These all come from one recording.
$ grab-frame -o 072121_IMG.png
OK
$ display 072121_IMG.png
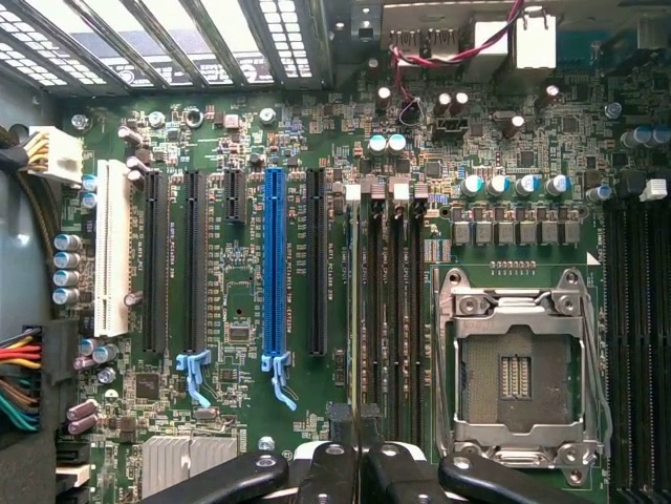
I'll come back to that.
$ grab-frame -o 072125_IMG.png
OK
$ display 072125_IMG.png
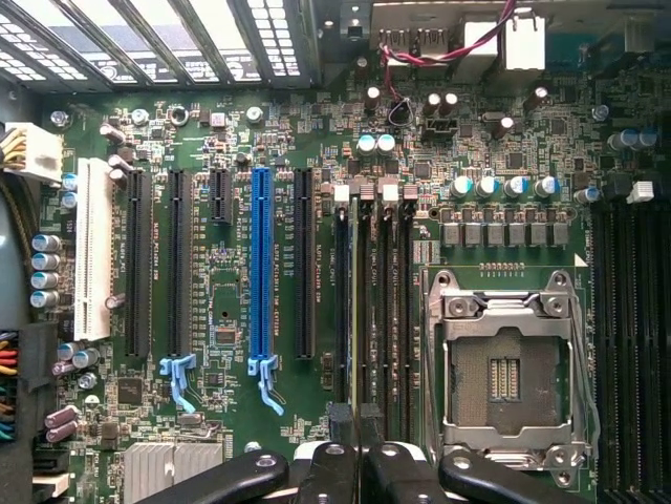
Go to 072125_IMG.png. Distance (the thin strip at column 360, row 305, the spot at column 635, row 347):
0.134 m
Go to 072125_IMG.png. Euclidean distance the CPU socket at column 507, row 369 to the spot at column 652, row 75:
0.164 m
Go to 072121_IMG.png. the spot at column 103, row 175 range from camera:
0.202 m
